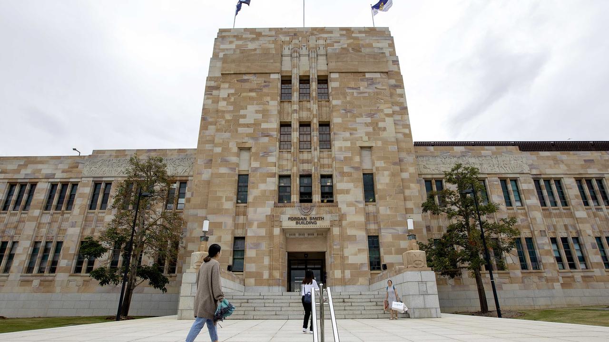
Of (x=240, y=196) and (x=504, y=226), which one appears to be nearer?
(x=504, y=226)

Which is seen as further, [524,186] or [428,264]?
[524,186]

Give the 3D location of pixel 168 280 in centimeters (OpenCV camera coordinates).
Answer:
(-1004, 807, 2456)

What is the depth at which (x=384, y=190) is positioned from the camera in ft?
82.0

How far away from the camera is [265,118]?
27.4m

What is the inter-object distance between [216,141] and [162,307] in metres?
13.1

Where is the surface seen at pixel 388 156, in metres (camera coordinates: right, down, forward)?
(6.67, -1.18, 26.23)

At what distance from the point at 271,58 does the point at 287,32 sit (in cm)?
403

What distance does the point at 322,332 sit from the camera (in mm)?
6133

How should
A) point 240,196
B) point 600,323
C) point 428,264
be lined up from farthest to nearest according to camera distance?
point 240,196 > point 428,264 > point 600,323

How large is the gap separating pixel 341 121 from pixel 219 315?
74.2 feet

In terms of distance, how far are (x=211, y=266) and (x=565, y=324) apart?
10.9m

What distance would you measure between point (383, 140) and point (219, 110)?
13.8 meters

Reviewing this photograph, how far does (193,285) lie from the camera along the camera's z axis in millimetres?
15328

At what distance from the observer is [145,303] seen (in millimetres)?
24625

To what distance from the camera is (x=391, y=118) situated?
2755 cm

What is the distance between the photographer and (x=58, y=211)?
2783 centimetres

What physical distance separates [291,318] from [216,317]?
32.9 ft

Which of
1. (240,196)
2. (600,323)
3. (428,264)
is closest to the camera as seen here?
(600,323)

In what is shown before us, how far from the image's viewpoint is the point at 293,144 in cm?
2683

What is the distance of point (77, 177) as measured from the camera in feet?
94.5

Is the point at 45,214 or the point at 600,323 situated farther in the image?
the point at 45,214

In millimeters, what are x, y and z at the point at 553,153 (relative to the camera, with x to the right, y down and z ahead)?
(21754, -1558, 29031)
